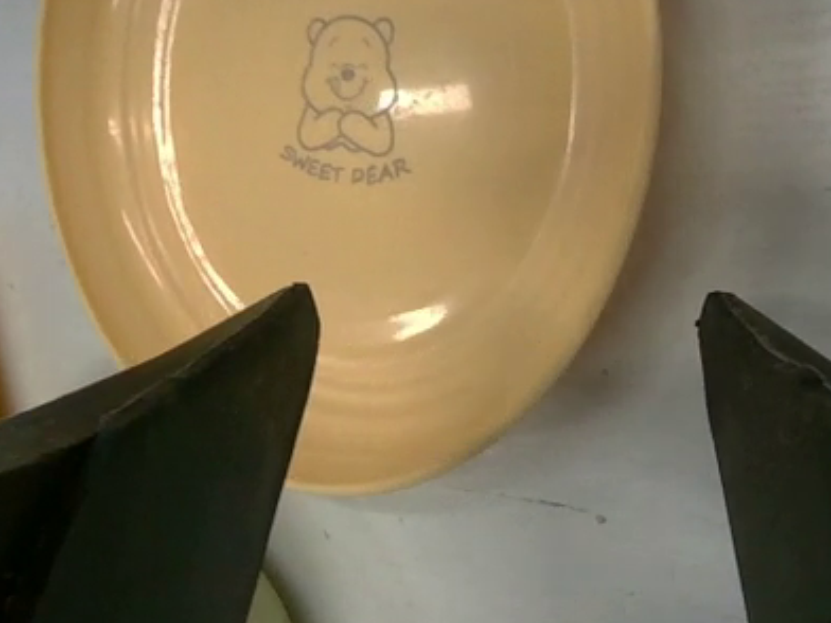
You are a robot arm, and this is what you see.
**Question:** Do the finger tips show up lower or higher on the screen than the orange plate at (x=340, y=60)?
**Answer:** lower

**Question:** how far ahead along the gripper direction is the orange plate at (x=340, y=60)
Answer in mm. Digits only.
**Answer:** 88

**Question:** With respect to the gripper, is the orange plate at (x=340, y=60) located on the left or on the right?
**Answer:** left

